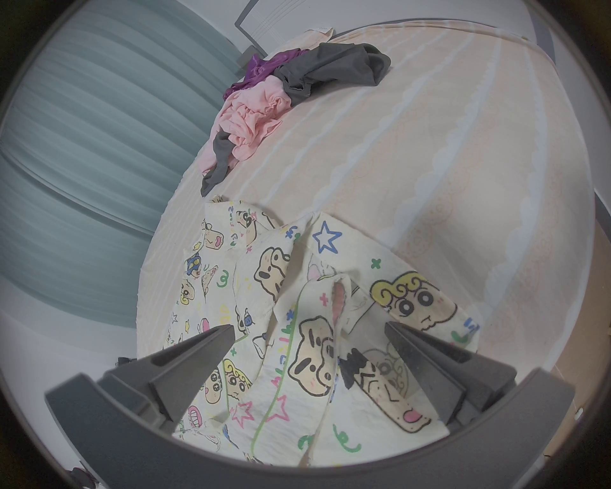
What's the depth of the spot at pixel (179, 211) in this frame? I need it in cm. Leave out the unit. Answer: 55.0
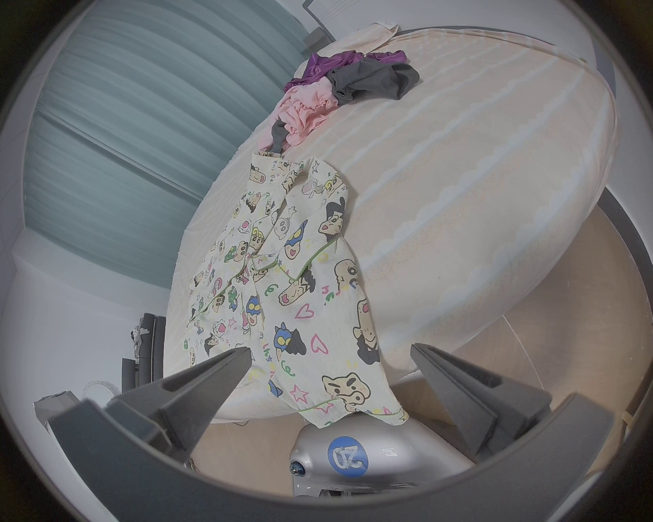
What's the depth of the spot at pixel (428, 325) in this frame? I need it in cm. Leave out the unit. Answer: 13.3
